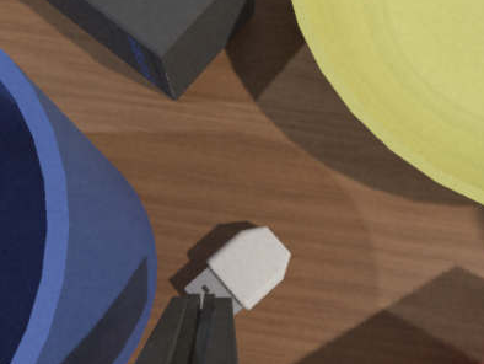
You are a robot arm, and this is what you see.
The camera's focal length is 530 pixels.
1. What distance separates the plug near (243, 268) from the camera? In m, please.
0.141m
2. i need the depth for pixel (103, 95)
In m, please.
0.163m
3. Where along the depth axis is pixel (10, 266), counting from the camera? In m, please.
0.148m
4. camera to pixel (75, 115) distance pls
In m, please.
0.162m
